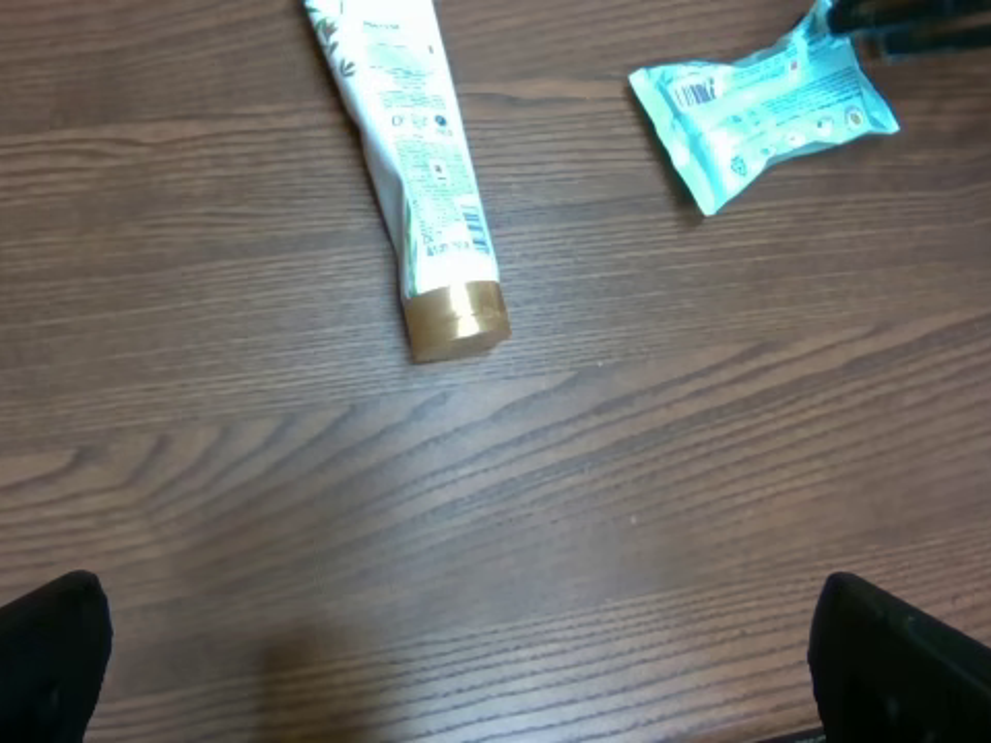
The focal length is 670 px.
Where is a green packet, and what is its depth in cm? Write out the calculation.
Pixel: (746, 114)
Opposite edges: (666, 146), (858, 60)
Size in pixels = sqrt((858 - 666)**2 + (146 - 60)**2) = 210 px
True size ~ 11.9 cm
Distance = focal length * true size / size in pixels = 670 * 11.9 / 210 = 38.0 cm
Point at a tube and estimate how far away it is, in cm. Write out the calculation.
Pixel: (378, 34)
Opposite edges: (375, 182), (467, 154)
Size in pixels = sqrt((467 - 375)**2 + (182 - 154)**2) = 96 px
True size ~ 4.7 cm
Distance = focal length * true size / size in pixels = 670 * 4.7 / 96 = 32.8 cm
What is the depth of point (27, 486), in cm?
32.3
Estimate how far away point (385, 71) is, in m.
0.322
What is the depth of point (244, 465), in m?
0.334
